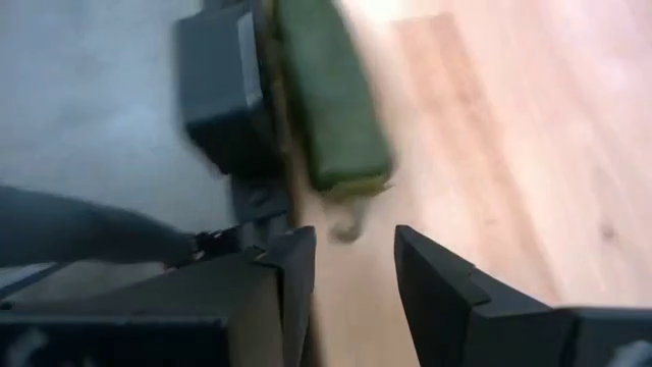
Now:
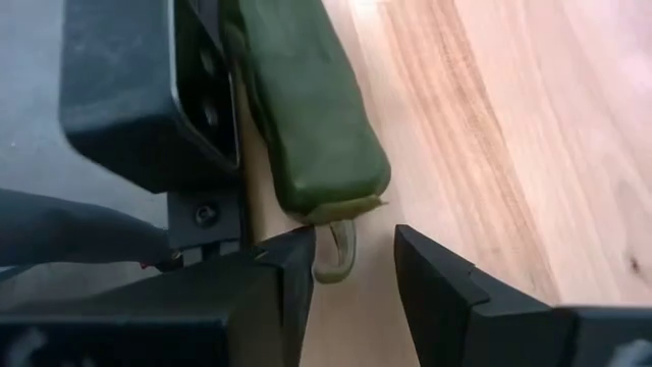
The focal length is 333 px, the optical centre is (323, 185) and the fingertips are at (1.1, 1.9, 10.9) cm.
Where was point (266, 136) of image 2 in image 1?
[302, 129]
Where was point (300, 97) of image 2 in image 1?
[326, 98]
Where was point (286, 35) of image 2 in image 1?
[323, 51]
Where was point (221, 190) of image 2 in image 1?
[270, 174]
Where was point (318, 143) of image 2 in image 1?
[339, 135]
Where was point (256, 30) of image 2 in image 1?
[296, 42]
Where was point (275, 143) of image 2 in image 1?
[307, 135]
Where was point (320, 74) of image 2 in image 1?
[341, 81]
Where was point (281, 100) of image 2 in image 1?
[313, 100]
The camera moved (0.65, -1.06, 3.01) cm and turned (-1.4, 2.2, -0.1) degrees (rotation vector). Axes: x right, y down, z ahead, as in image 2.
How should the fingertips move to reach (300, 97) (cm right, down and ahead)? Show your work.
Same point in image 1: (326, 98)
Lens distortion: small, but the shift is too small to rely on once the turn is undone
Depth ~ 9.7 cm
Right of the camera = (x - centre x) * depth / focal length = (300 - 323) * 9.7 / 333 = -0.7 cm
Down from the camera = (y - centre y) * depth / focal length = (97 - 185) * 9.7 / 333 = -2.6 cm
Offset = (right, down, depth) - fingertips = (-0.7, -2.6, 9.7) - (1.1, 1.9, 10.9) = (-1.8, -4.5, -1.2) cm
Between the fingers? no
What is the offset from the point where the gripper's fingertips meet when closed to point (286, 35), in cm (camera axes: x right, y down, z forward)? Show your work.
Same point in image 1: (323, 51)
Lens distortion: small
Without the rotation = (323, 51) rotated by (1.4, -2.2, 0.1) degrees = (310, 41)
Disparity in x = 310 - 286 = 24 px
Pixels from centre = 310 - 323 = -13 px
Depth = (focal length * move right - pixels from centre * move ahead) / disparity = (333 * 0.65 - (-13) * 3.01) / 24 = (216.45 - (-39.13)) / 24 = 255.58 / 24 = 10.6 cm
Right of the camera = (x - centre x) * depth / focal length = (286 - 323) * 10.6 / 333 = -1.2 cm
Down from the camera = (y - centre y) * depth / focal length = (35 - 185) * 10.6 / 333 = -4.8 cm
Offset = (right, down, depth) - fingertips = (-1.2, -4.8, 10.6) - (1.1, 1.9, 10.9) = (-2.3, -6.7, -0.3) cm
Between the fingers? no
